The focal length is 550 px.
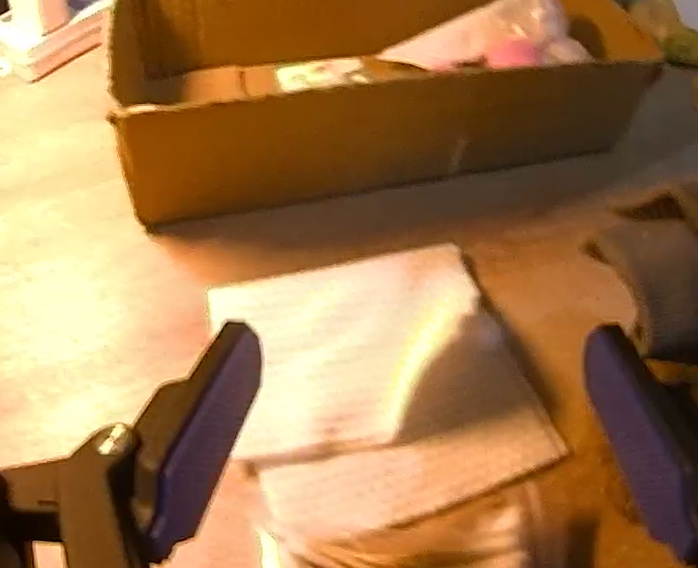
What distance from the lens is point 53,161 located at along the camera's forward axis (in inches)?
9.75

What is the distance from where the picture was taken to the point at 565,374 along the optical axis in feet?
0.635

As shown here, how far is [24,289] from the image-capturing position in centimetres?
20.1

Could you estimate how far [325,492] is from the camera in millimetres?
165

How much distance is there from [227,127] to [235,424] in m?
0.117

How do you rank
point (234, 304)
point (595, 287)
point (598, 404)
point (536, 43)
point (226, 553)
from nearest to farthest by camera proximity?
point (598, 404)
point (226, 553)
point (234, 304)
point (595, 287)
point (536, 43)

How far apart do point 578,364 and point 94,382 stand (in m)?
0.181

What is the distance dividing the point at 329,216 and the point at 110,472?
17.5 centimetres

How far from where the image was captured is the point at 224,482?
0.542ft

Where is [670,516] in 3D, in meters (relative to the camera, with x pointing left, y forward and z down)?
(-0.048, 0.069, 0.039)

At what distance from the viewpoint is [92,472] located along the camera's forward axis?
0.073 meters

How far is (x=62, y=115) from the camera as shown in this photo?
0.271 m

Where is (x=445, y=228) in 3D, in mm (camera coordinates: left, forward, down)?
(-43, 236, -24)

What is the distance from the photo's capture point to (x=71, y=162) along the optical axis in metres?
0.248

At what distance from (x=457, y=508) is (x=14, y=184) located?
247 mm

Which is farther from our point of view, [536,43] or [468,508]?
[536,43]

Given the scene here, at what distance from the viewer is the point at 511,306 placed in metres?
0.212

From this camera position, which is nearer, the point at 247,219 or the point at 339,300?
the point at 339,300

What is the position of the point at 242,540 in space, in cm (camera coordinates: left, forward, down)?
(3.5, 15.4, 8.0)

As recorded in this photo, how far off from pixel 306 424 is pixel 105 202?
0.461 ft

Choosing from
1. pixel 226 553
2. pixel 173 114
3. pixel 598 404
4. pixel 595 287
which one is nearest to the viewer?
pixel 598 404

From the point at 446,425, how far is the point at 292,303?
7.0 cm
